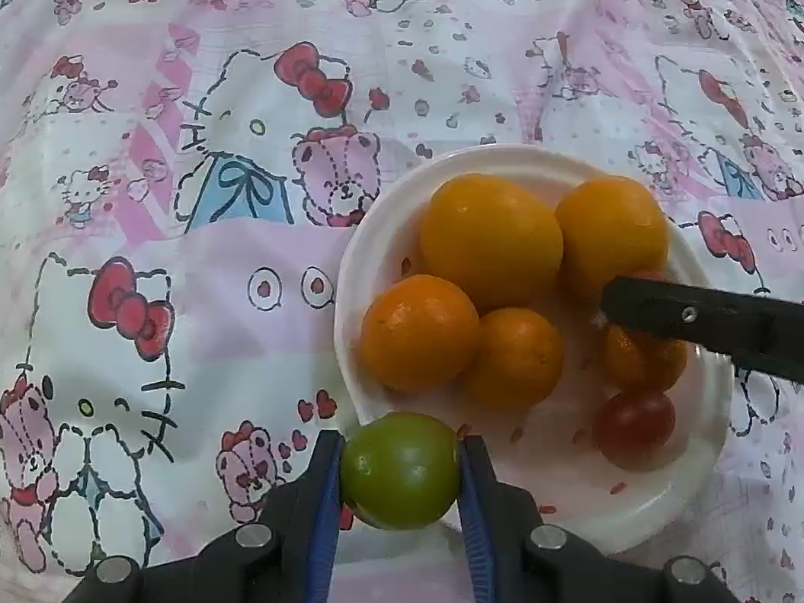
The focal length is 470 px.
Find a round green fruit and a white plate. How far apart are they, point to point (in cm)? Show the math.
Round green fruit: pixel (402, 460), depth: about 10.4 cm
White plate: pixel (541, 450), depth: about 19.7 cm
Offset across the image: about 6.7 cm
Depth offset = 19.7 - 10.4 = 9.3 cm
Distance = sqrt(offset across the image^2 + depth offset^2) = sqrt(6.7^2 + 9.3^2) = 11.5 cm
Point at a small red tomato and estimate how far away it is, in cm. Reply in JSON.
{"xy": [634, 423], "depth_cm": 17.9}
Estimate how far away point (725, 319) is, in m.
0.100
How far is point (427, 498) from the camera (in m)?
0.104
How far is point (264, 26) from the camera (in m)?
0.250
